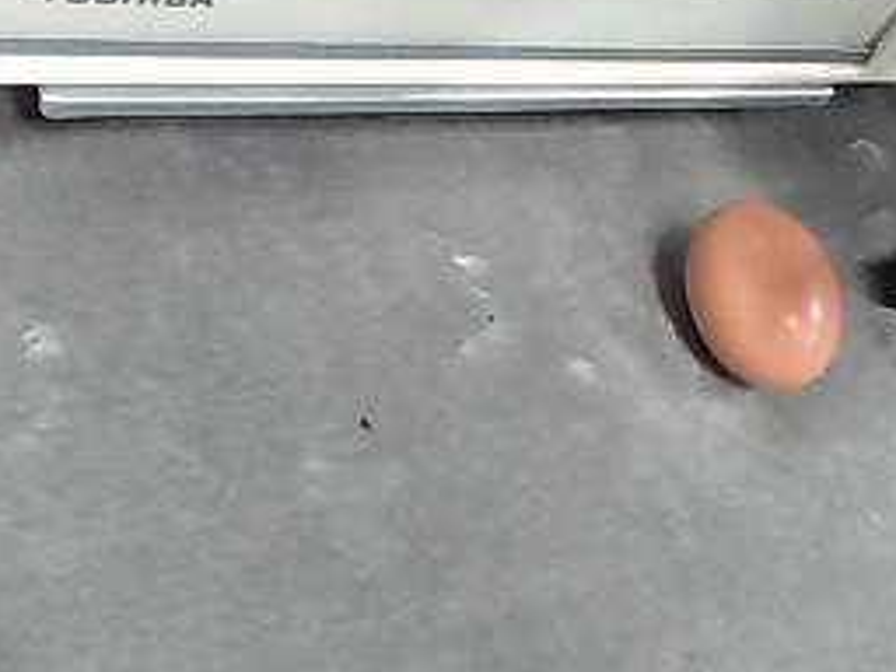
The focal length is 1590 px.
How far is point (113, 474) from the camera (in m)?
0.367
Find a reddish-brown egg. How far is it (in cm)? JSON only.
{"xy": [761, 274], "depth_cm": 47.0}
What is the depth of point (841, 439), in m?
0.489
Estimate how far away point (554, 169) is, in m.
0.491
